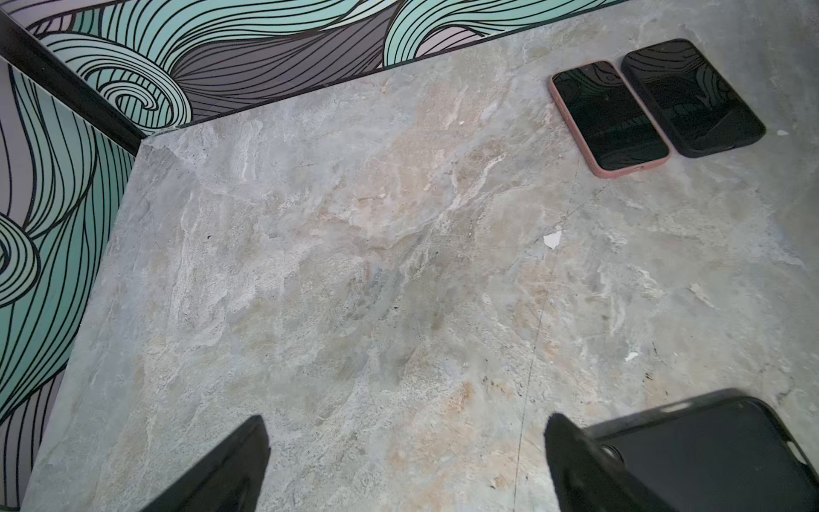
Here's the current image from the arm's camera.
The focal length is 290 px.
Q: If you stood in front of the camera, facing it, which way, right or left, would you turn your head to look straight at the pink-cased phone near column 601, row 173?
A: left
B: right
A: A
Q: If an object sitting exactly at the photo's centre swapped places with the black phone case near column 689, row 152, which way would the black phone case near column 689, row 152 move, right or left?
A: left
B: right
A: A
